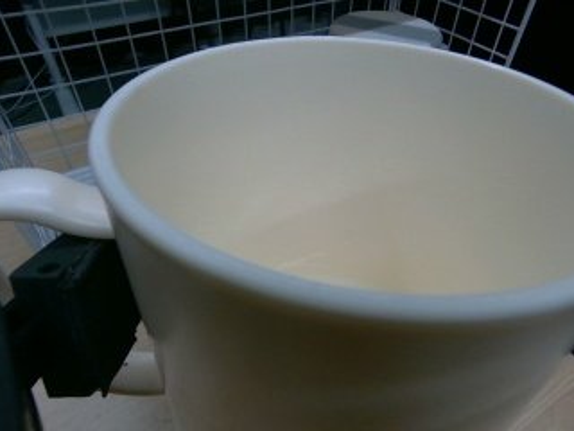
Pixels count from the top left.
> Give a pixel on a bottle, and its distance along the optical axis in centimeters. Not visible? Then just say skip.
skip
> Taking depth into account, what's the distance between the mug at x=375, y=223 and pixel x=363, y=243? Not visible? Then just say skip.
approx 1.0 cm
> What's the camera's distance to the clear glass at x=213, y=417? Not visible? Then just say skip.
skip
